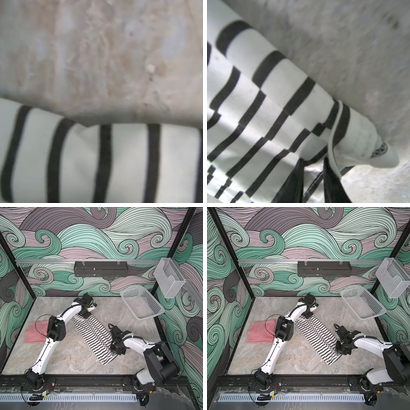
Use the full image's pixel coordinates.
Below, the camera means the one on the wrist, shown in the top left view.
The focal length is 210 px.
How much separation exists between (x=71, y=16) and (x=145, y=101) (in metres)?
0.046

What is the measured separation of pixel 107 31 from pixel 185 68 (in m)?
0.034

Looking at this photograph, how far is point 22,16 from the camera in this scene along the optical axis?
94 mm

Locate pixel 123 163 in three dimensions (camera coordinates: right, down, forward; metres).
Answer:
(0.009, 0.023, 0.080)

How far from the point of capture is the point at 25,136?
3.43 inches

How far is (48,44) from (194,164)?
75mm

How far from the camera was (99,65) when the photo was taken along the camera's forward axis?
9.2 cm

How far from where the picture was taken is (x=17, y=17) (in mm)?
95

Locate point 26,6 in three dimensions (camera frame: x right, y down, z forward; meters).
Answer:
(-0.034, -0.038, 0.094)

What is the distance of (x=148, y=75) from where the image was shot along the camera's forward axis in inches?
3.51

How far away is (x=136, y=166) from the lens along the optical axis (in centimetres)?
8.0

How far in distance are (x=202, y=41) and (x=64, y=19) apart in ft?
0.183

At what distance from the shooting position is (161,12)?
8.7 centimetres

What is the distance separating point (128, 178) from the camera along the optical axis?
8.0cm

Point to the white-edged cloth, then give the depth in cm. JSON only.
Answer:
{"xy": [112, 170], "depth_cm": 8.0}
